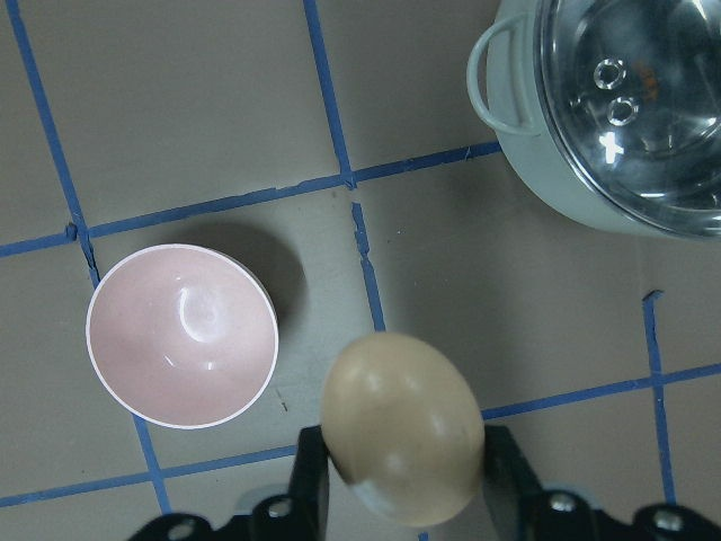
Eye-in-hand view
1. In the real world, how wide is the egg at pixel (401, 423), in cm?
4.5cm.
